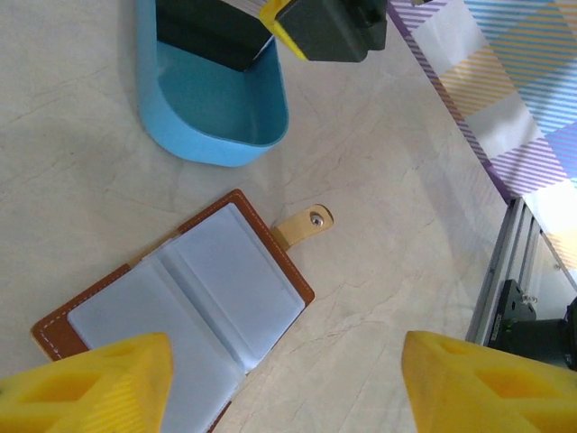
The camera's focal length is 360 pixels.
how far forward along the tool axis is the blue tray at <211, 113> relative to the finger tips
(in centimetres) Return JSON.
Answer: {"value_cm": 21.9}
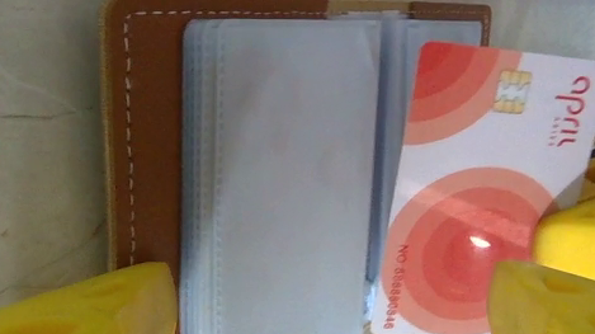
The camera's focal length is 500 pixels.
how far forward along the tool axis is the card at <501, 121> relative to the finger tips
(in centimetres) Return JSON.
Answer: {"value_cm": 4.8}
